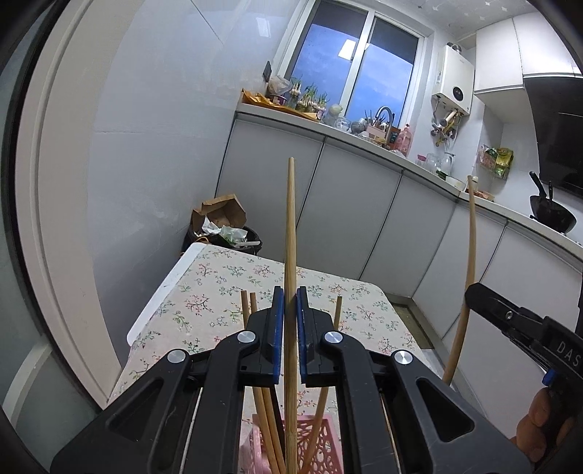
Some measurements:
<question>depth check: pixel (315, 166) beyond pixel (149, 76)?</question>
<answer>Yes</answer>
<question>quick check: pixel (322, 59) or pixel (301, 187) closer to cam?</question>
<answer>Pixel (322, 59) and pixel (301, 187) differ in depth, and the closer of them is pixel (301, 187).</answer>
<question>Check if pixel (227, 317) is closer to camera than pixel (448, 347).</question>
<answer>Yes</answer>
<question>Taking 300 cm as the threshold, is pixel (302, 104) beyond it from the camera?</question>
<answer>No</answer>
